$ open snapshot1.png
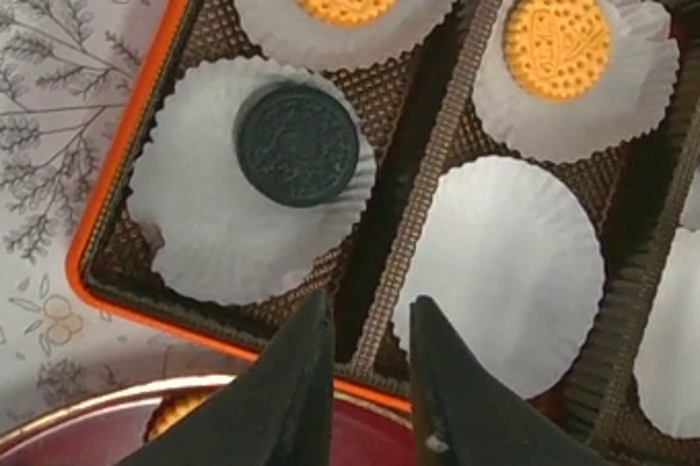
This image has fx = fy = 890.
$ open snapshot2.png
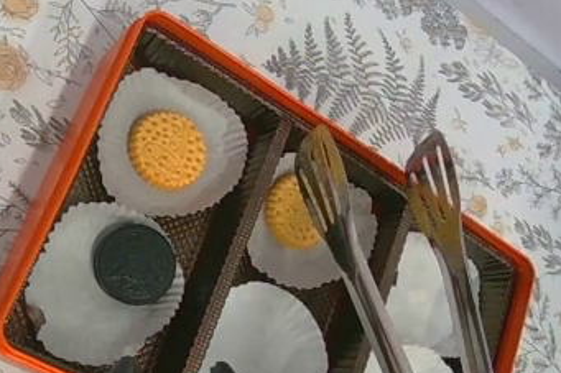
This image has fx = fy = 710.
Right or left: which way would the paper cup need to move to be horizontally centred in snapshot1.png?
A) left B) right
B)
